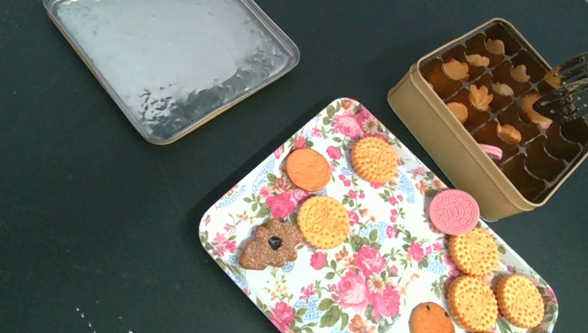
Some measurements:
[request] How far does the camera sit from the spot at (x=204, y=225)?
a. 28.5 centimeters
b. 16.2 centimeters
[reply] a.
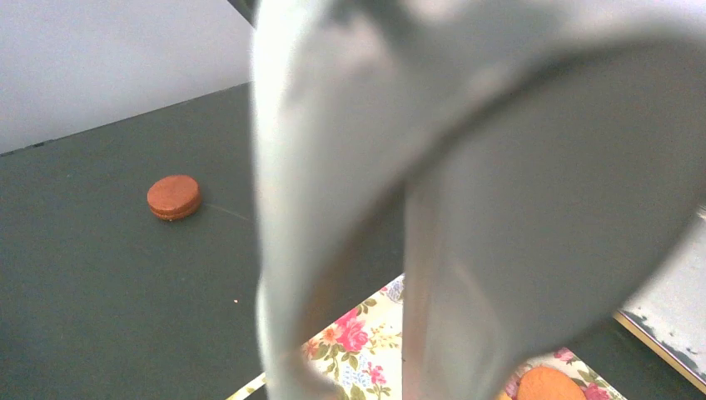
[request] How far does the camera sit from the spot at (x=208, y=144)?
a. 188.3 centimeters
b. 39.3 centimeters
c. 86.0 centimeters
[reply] b.
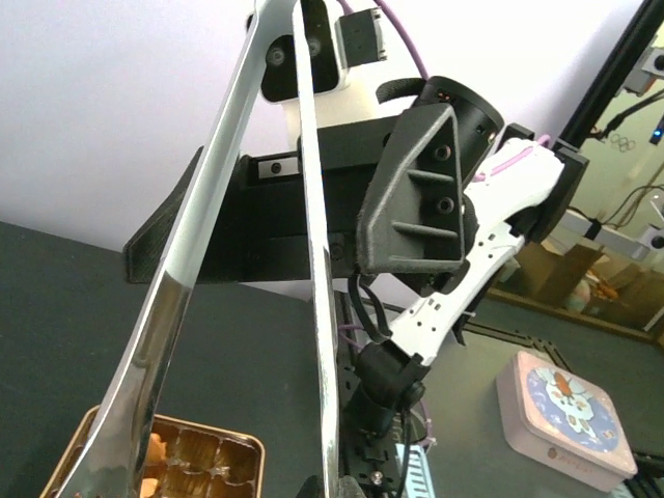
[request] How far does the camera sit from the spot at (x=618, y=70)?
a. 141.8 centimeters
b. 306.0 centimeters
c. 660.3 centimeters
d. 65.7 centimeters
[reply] d.
